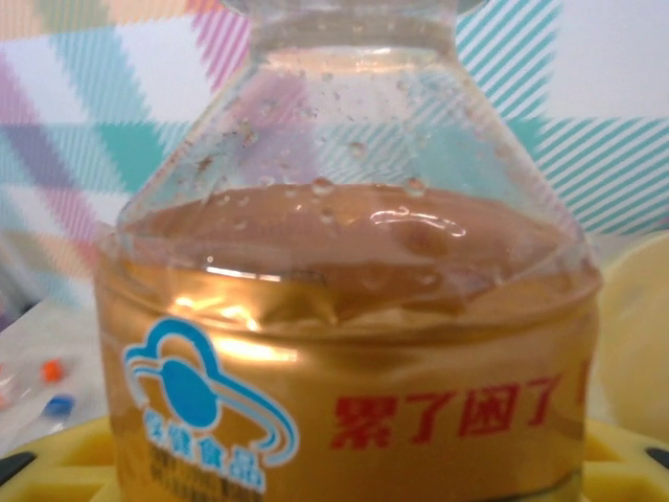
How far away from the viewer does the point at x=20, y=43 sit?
Close to 16.2 inches.
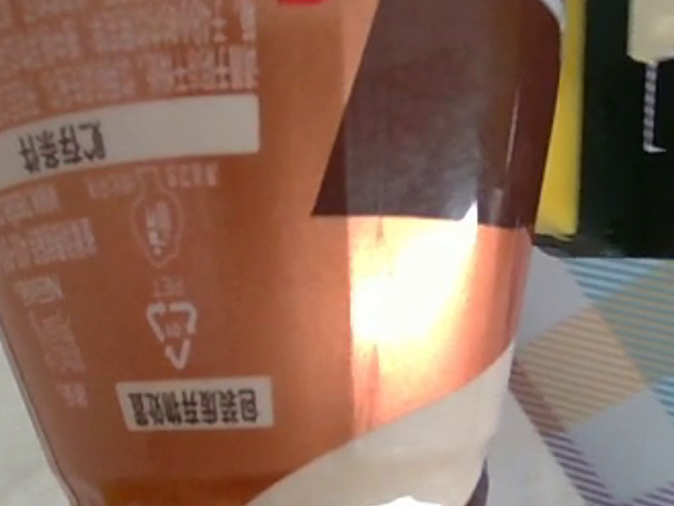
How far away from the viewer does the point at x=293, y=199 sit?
Close to 2.1 inches.
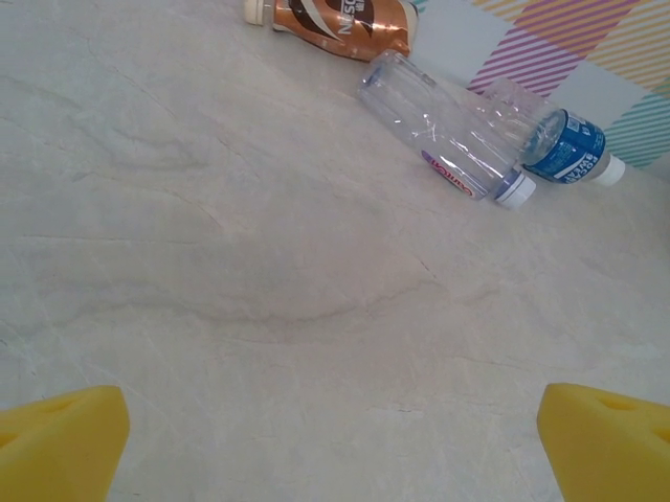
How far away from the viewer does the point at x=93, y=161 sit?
Close to 11.1 inches.
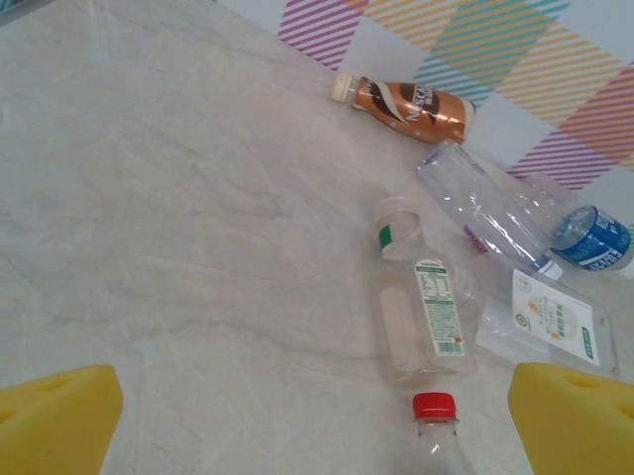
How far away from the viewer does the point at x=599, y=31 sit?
Close to 14.6 inches.
